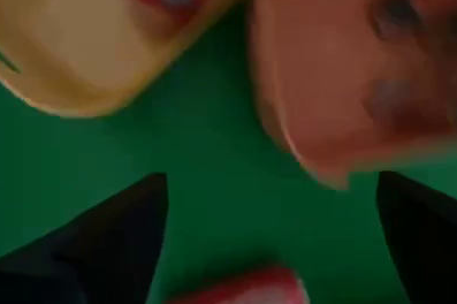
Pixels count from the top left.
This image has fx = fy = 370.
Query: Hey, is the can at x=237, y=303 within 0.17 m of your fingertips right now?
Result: nope
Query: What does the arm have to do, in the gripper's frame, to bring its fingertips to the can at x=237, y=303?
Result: left 0.004 m; down 0.186 m; forward 0.134 m
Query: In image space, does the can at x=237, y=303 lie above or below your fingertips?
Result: below
